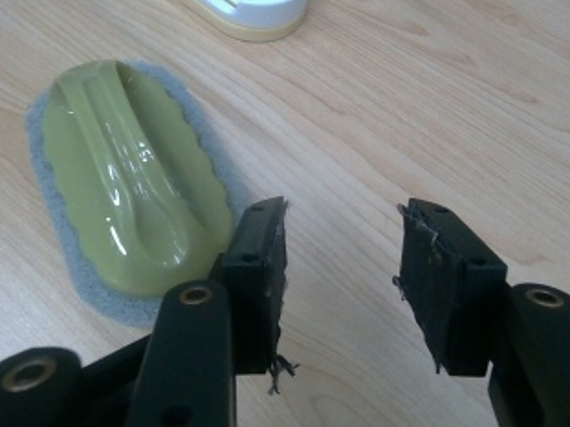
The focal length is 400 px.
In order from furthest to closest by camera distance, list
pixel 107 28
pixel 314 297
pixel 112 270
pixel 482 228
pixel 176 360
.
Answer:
pixel 107 28 > pixel 482 228 > pixel 314 297 > pixel 112 270 > pixel 176 360

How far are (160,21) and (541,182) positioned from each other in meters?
0.249

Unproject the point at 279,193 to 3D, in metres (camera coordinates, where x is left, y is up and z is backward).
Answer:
(0.003, 0.010, -0.207)

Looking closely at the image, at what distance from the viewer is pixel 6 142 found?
20.9 cm

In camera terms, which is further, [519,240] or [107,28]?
[107,28]

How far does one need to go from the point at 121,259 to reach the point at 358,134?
0.141 meters

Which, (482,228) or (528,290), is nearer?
(528,290)

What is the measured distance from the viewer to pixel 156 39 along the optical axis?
24.4cm

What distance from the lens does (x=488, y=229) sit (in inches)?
8.14

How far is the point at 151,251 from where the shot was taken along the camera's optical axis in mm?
153

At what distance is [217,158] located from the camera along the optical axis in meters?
0.189

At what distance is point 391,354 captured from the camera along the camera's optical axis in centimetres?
17.8

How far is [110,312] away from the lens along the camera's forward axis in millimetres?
161

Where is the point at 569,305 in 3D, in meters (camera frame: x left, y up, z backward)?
(-0.049, -0.016, -0.066)

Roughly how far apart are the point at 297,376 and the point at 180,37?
0.674 ft

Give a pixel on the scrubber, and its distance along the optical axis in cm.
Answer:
(132,167), 15.4 cm

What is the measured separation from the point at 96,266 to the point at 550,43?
0.317 meters

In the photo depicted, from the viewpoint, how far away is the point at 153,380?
54mm
